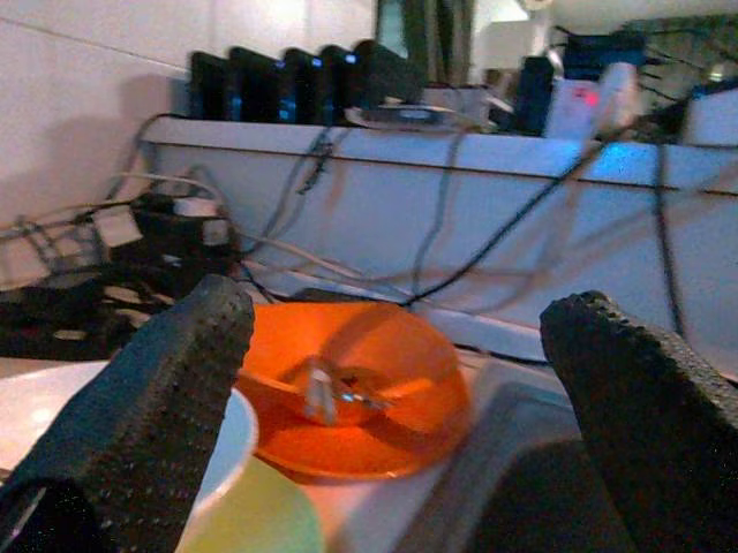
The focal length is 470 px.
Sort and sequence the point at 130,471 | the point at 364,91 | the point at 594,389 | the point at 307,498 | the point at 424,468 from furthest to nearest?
the point at 364,91 > the point at 424,468 > the point at 307,498 > the point at 594,389 > the point at 130,471

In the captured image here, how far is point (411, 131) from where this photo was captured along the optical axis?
1.603 ft

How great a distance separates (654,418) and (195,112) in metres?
0.776

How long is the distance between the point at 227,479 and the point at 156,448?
14.9 cm

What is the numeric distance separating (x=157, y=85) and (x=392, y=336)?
0.595m

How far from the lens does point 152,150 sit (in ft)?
2.445

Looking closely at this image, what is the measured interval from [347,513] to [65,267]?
590 mm

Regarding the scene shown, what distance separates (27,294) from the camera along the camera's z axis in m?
0.405

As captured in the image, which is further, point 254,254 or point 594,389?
point 254,254

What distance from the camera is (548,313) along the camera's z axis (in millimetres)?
103

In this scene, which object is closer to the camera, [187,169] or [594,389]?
[594,389]

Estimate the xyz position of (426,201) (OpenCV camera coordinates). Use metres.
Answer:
(0.066, -0.079, 0.505)

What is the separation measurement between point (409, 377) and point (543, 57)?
36.4 cm

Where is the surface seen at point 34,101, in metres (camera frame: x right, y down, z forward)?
(-0.430, -0.224, 0.604)

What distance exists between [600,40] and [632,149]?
0.438ft

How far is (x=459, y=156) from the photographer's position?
1.547 ft

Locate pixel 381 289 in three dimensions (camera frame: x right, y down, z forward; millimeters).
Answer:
(19, 19, 551)

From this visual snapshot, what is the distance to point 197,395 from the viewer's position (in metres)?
0.072

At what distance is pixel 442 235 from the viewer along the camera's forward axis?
19.74 inches

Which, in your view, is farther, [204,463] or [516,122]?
[516,122]

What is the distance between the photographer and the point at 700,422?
6.0 cm

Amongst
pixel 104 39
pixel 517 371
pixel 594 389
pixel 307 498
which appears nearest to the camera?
pixel 594 389

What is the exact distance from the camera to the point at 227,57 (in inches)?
26.12
